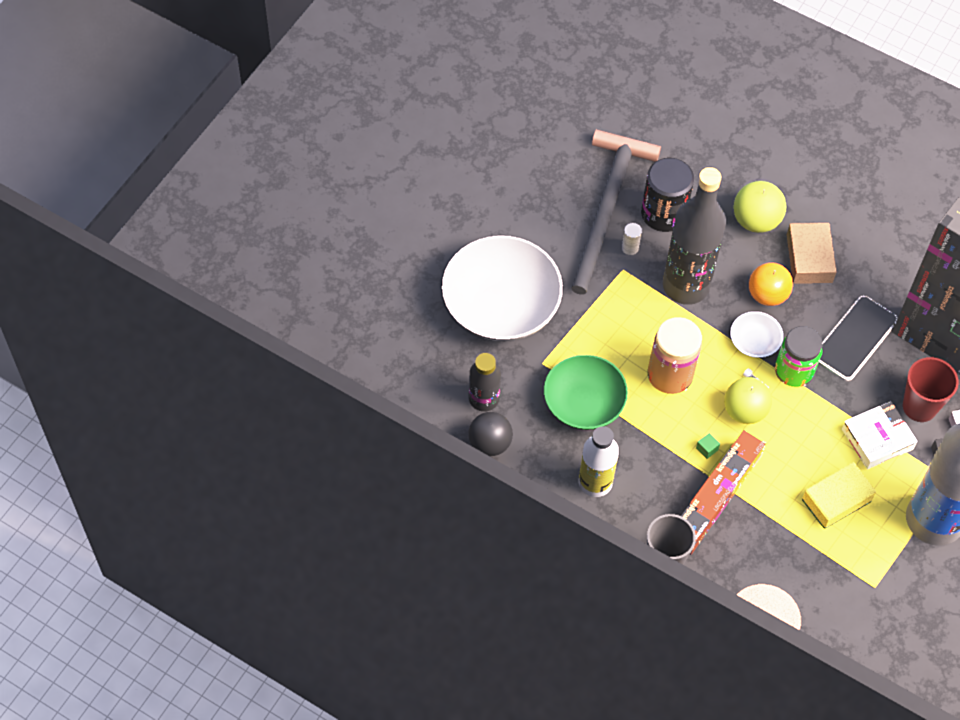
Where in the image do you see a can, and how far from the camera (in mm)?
(666, 192), 2928 mm

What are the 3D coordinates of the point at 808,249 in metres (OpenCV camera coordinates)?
(0.521, -0.175, 2.973)

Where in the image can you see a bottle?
[484, 383]

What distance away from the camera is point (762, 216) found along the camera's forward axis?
2.967 meters

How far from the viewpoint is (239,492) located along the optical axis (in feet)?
9.261

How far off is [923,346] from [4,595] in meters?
1.855

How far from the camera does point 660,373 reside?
9.279ft

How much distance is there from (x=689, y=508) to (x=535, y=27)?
948mm

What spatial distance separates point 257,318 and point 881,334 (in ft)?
3.201

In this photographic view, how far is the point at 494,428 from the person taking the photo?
2772 mm

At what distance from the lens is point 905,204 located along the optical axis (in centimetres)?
305.8

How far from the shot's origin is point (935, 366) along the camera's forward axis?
2.828 m

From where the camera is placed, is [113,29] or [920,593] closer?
[920,593]

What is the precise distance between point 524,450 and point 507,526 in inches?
19.29

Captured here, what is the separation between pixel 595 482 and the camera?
9.023ft

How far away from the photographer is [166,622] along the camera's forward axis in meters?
3.653

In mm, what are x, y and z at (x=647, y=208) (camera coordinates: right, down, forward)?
(267, -242, 2990)

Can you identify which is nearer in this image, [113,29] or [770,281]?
[770,281]
